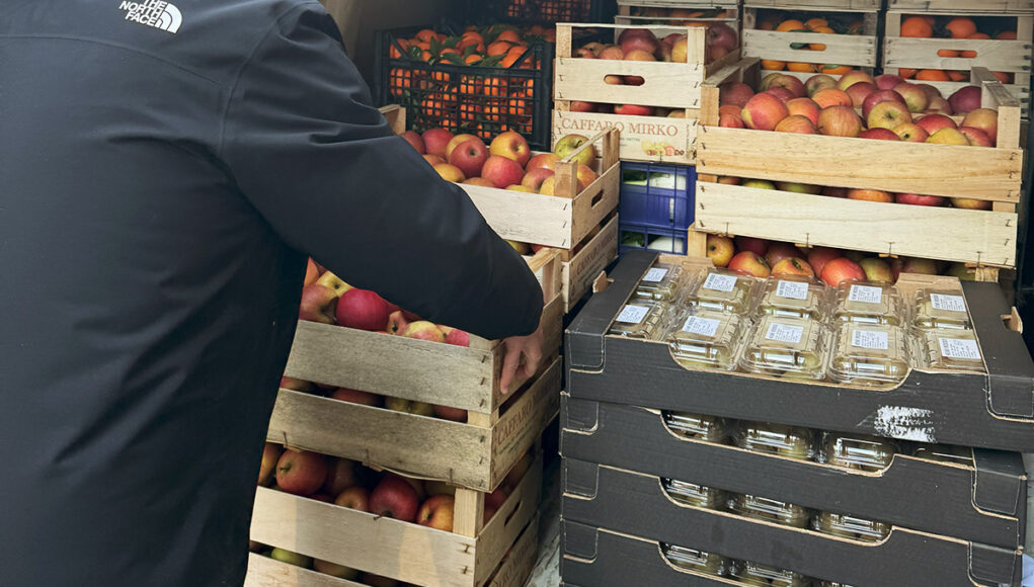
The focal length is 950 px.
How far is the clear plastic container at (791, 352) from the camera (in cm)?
192.5
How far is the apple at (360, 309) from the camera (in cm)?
227.9
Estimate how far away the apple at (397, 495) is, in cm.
228.1
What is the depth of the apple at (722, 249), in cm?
271.7
